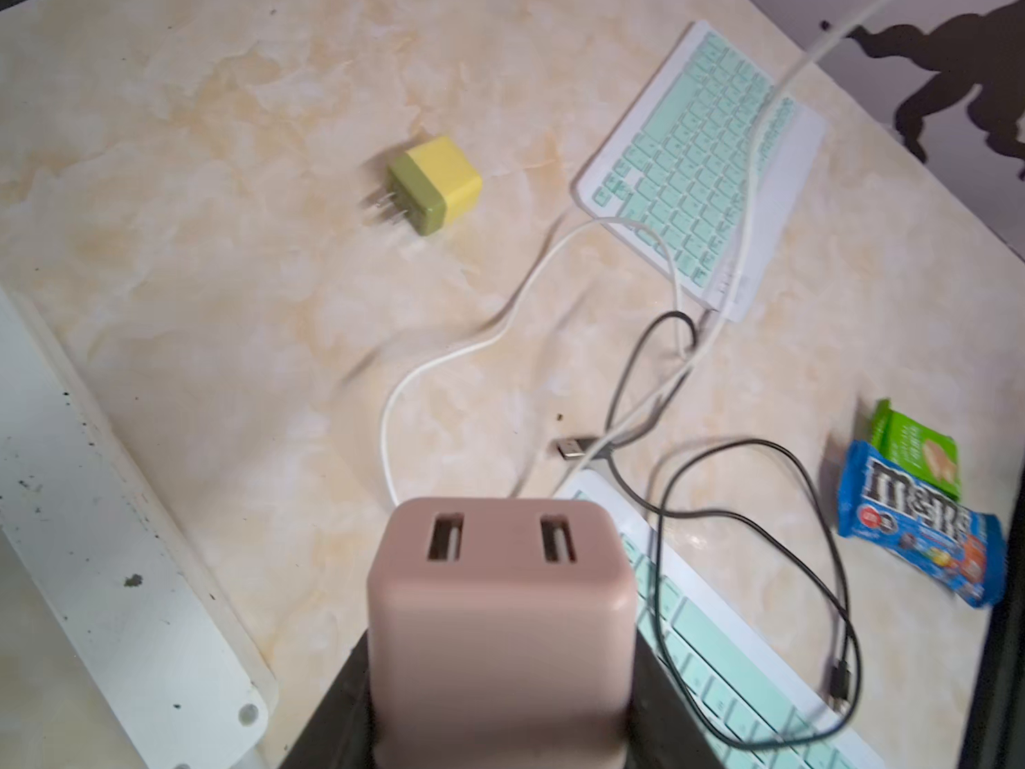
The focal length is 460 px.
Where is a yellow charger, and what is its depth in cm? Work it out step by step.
Pixel: (432, 176)
Edge pixels: (399, 209), (465, 157)
Span in pixels = √((465 - 399)² + (209 - 157)²) = 84 px
Real span ≈ 5.0 cm
Depth = focal length · real span / span in pixels = 460 · 5.0 / 84 = 27.4 cm
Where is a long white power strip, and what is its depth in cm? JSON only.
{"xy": [160, 641], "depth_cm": 18.1}
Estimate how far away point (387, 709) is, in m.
0.069
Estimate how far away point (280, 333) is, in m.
0.252
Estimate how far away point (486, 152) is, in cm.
32.4
